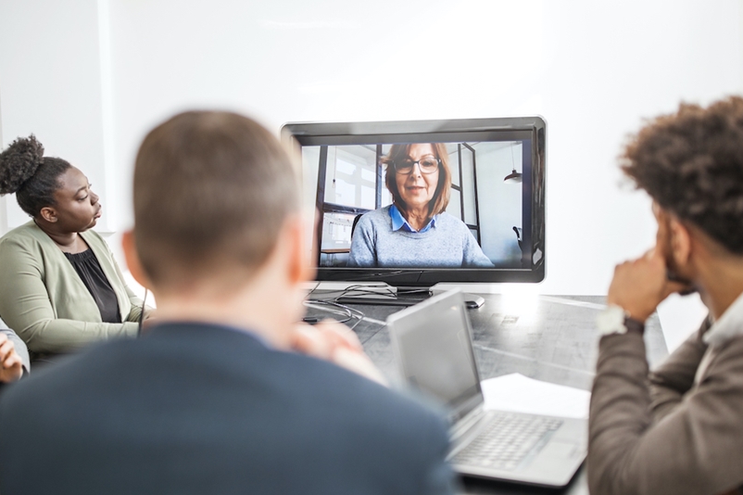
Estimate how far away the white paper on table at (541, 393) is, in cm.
147.5
